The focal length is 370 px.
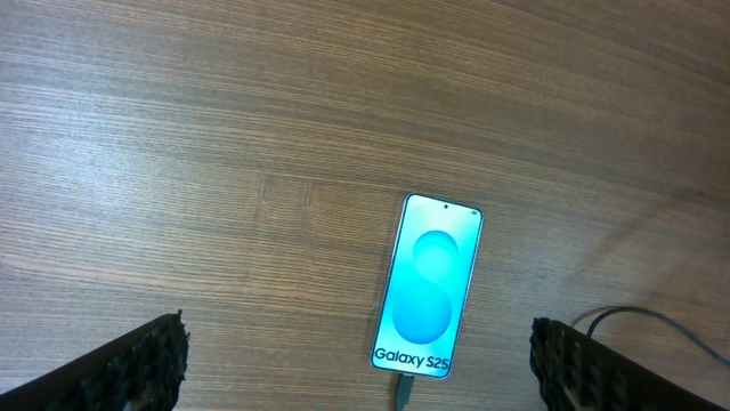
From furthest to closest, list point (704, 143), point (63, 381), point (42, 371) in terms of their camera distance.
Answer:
point (704, 143)
point (42, 371)
point (63, 381)

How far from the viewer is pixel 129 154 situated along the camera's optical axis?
0.274 metres

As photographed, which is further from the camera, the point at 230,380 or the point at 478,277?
the point at 478,277

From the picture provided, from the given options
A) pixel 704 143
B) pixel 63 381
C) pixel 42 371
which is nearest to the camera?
pixel 63 381

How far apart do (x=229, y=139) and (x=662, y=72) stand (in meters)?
0.420

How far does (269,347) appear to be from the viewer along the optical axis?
29.1 cm

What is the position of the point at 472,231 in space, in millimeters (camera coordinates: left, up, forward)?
(-91, -21, 315)

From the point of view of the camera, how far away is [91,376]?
64 mm

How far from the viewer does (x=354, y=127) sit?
1.007 feet

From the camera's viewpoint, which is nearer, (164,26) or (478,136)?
(164,26)

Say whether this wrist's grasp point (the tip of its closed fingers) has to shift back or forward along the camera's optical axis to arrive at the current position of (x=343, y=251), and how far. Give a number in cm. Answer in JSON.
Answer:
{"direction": "forward", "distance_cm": 20.8}

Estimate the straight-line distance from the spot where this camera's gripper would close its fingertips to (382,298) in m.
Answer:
0.218

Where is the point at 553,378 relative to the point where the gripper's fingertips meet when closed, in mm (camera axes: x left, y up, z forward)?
(-47, -8, -5)

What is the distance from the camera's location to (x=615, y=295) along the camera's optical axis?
353 mm

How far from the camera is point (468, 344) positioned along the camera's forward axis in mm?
323

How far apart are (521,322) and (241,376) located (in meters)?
0.244

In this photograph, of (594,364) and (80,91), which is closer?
(594,364)

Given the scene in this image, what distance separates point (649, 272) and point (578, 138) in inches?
5.96

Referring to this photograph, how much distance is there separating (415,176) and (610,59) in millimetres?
232

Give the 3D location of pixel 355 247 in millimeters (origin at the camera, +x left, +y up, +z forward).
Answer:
(9, -33, 305)

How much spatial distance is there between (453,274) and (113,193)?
27.2cm

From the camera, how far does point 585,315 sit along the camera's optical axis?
0.346 meters

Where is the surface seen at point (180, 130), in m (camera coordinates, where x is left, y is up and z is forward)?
(0.142, 0.058, 0.281)

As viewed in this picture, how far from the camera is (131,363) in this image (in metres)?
0.074

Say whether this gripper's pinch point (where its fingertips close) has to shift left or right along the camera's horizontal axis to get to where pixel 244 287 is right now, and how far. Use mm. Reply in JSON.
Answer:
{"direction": "left", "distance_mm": 94}

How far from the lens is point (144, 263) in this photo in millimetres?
274

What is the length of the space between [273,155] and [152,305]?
0.474 feet
